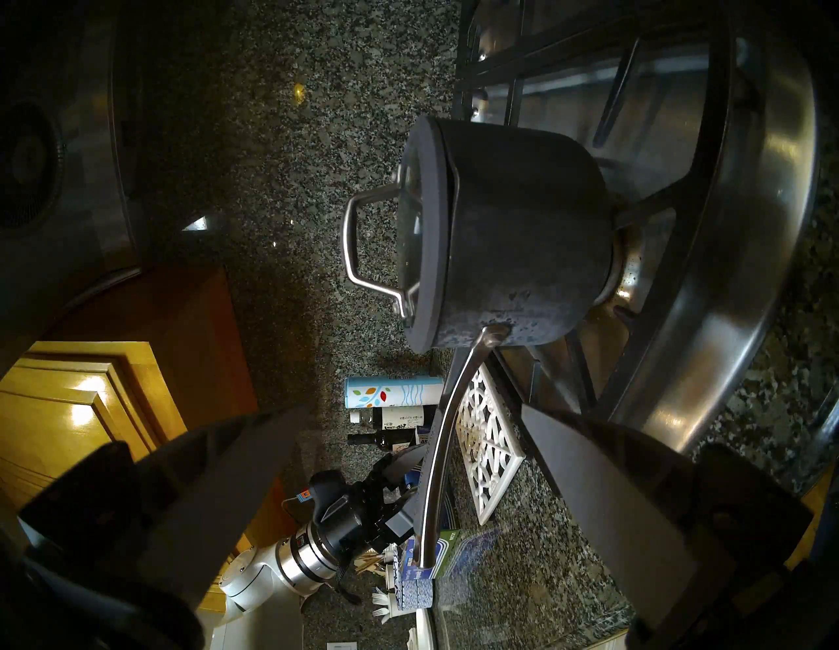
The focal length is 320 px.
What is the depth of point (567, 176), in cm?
15.2
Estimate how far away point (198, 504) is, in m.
0.061
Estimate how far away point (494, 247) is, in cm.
14.7
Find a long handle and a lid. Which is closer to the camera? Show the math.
Long handle: pixel (493, 335), depth ~ 17.7 cm
Lid: pixel (423, 174), depth ~ 15.1 cm
Comparison: 15.1 < 17.7
Closer to the camera: lid
